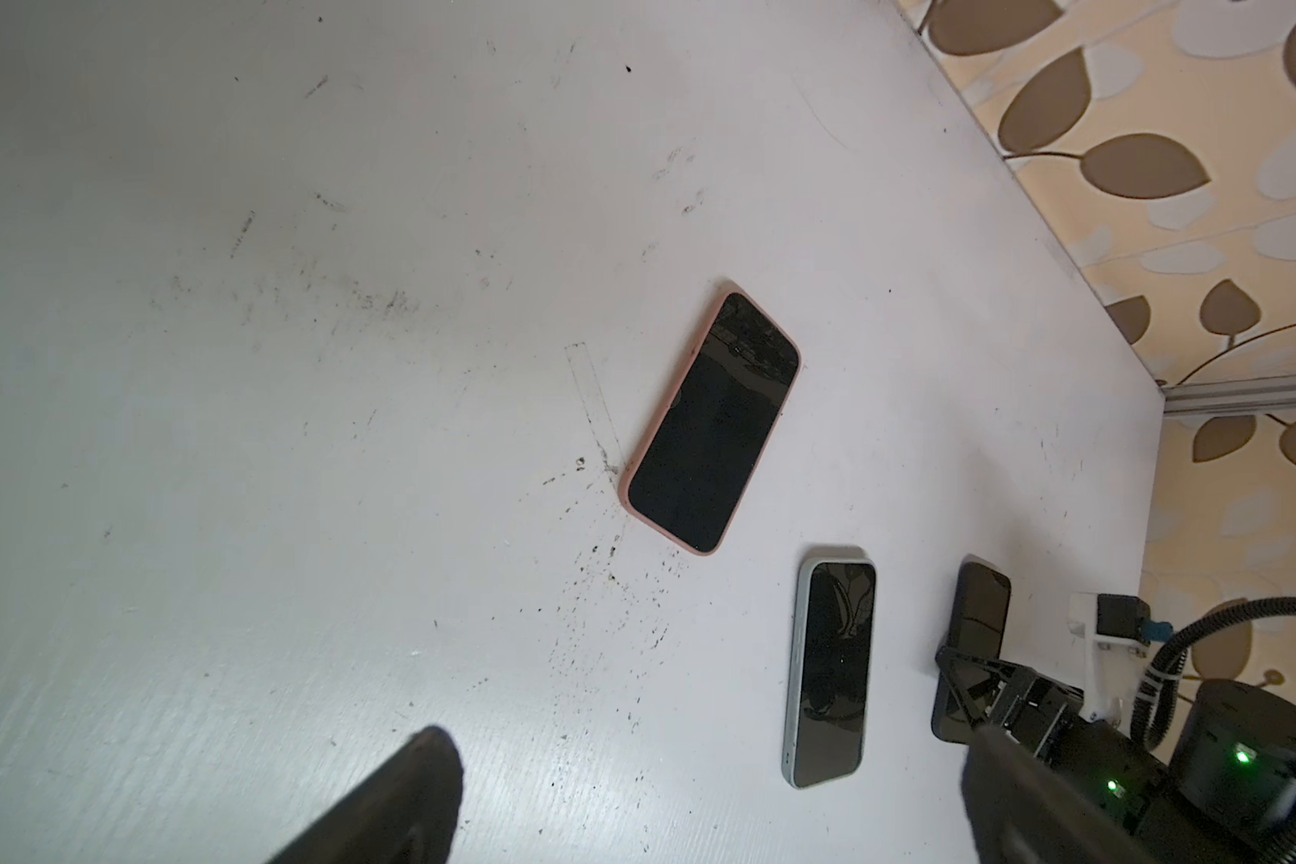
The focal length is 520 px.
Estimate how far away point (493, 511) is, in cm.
25.8
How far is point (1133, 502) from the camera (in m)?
0.707
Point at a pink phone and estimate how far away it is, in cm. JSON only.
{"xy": [692, 465], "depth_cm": 31.1}
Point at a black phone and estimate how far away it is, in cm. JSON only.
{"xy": [981, 596], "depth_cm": 48.0}
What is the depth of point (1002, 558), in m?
0.519
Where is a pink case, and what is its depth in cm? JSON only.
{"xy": [728, 287], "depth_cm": 33.8}
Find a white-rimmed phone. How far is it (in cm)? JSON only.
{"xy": [826, 674], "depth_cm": 37.0}
